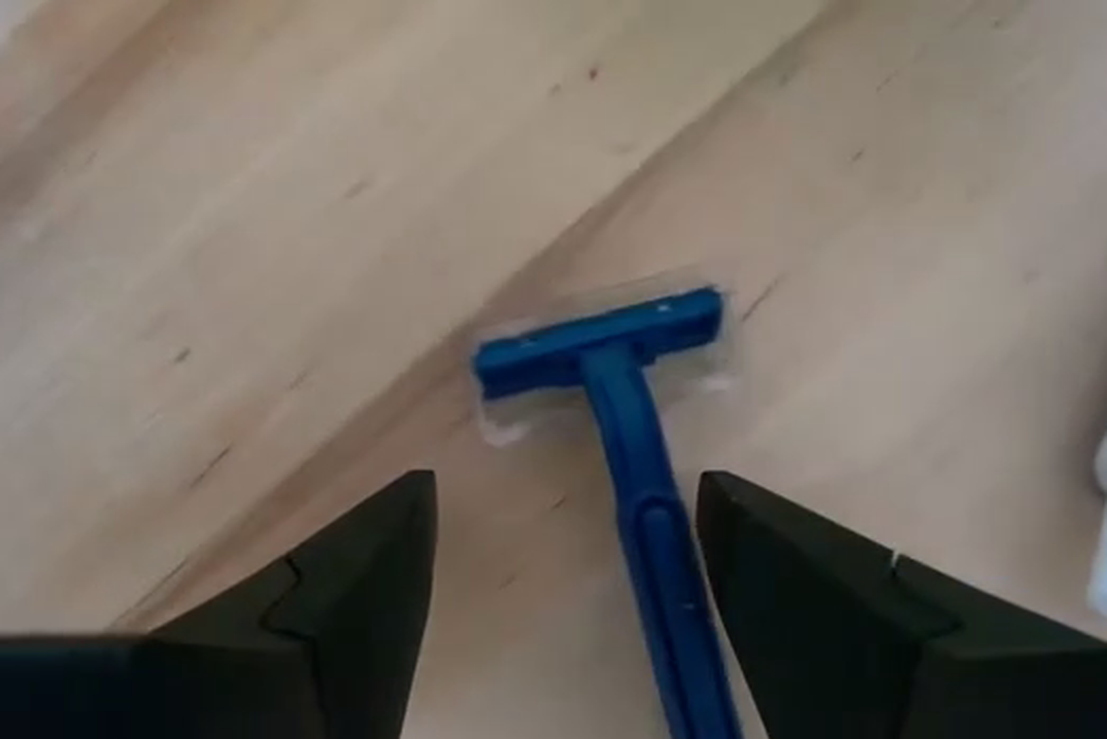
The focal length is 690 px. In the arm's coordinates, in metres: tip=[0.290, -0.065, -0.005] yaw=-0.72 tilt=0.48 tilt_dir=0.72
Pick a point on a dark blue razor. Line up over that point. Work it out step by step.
Dark blue razor: pixel (591, 352)
Where the gripper would land: (566, 504)
Error right in the image ≈ 0.002 m
Error up in the image ≈ 0.025 m
Image right, in the arm's axes = (cos(yaw), sin(yaw)) = (cos(-0.72), sin(-0.72)) = (0.752, -0.659)
Image up, in the arm's axes = (-sin(yaw), cos(yaw)) = (0.659, 0.752)
Move = error right · image right + error up · image up = 0.002 · (0.752, -0.659) + 0.025 · (0.659, 0.752) = (0.018, 0.017) m
Goal = tip + move = (0.290, -0.065) + (0.018, 0.017) = (0.308, -0.048) m
Distance to move = √(0.018² + 0.017²) = 0.025 m
Lined up before moving (within 0.02 m)? 0.025 ≥ 0.02, so no
